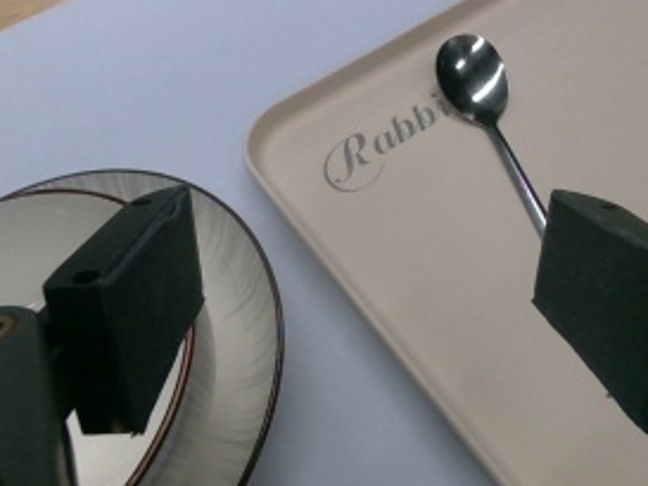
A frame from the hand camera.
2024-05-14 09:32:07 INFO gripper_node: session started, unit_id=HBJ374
Which one is closer up, pixel <535, 257> or the metal spoon located at <487, 103>? Return JSON.
Answer:
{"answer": "pixel <535, 257>"}
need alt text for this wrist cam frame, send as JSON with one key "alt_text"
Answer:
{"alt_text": "Two black gripper fingers above a table with a round dark-rimmed dish and a tray holding a spoon"}
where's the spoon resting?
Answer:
The spoon is lying on the beige tray.
Tell me the distance from the viewpoint to pixel <523, 58>. Use centimeters. Return JSON.
Answer:
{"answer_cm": 27.6}
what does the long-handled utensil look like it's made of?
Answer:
Shiny metal, probably steel
What's the depth to pixel <328, 463>, in centimeters? Return JSON.
Answer:
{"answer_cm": 18.1}
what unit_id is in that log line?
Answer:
The unit_id is HBJ374.
